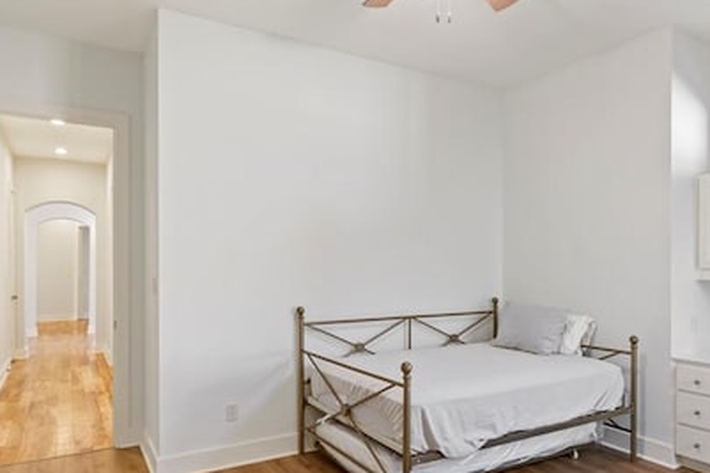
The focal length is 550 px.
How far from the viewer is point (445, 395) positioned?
2.88 metres

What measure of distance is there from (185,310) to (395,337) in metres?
1.66

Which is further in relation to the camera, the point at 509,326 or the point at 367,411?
the point at 509,326

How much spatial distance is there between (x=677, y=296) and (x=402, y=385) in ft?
7.07

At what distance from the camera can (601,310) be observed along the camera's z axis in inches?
160

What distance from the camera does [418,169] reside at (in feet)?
15.2

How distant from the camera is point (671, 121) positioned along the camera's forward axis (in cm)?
366

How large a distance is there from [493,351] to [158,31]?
315cm

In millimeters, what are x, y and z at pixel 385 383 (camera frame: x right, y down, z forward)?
(173, 837, 3075)

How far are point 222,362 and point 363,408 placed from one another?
1.11 metres

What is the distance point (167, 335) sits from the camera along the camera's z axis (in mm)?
3549

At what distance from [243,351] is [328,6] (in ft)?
7.50

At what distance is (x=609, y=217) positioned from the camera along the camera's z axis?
4.05 metres

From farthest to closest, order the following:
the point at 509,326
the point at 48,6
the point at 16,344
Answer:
the point at 16,344, the point at 509,326, the point at 48,6

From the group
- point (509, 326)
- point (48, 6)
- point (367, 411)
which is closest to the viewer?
point (367, 411)

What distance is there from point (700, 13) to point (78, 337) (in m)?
10.1

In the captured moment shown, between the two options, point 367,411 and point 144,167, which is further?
point 144,167

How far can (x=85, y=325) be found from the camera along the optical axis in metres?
12.0

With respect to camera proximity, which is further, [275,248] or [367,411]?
[275,248]

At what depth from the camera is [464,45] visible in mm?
4117

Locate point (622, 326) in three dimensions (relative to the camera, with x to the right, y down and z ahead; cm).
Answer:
(197, 66, 390)

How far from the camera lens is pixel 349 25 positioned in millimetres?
3849

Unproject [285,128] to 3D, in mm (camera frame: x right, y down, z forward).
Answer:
(-477, -748, 4048)
